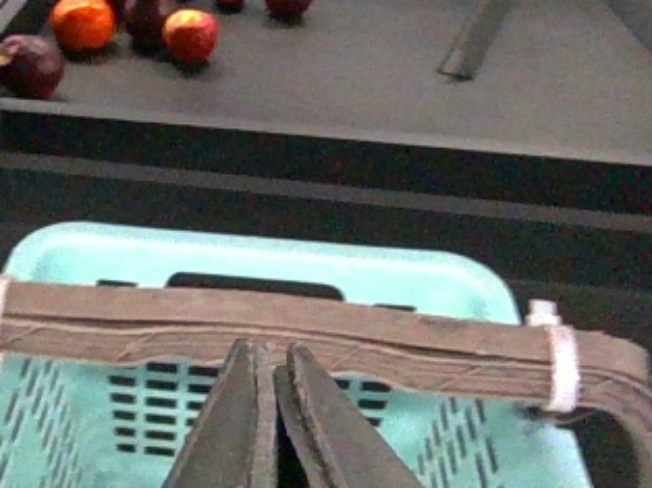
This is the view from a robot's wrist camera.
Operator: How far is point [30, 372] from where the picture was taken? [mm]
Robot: roughly 446 millimeters
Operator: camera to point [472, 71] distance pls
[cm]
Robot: roughly 117.7 centimeters
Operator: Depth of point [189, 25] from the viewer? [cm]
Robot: roughly 108.4 centimeters
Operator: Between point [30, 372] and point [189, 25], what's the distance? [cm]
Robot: roughly 73.5 centimeters
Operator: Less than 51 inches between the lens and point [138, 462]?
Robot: yes
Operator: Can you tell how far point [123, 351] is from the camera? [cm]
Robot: roughly 27.7 centimeters
